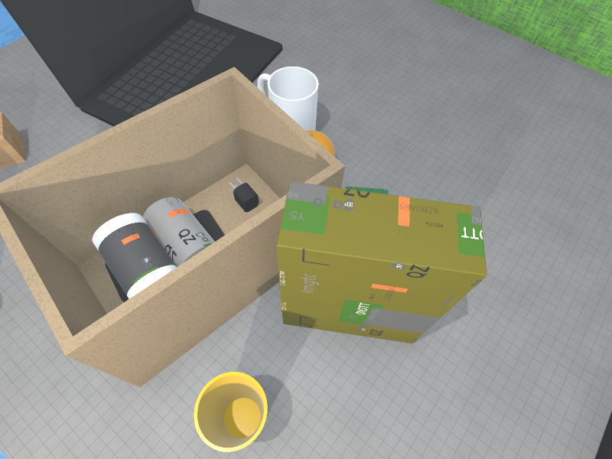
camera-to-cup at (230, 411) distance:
43.7 centimetres.
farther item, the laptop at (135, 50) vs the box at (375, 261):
The laptop.
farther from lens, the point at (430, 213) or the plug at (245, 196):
The plug at (245, 196).
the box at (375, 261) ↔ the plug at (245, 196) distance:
29.0 centimetres.
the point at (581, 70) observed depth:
75.5 centimetres.
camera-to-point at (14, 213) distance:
39.6 centimetres.
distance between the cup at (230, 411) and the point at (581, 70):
86.6 centimetres.
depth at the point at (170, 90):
67.9 centimetres.
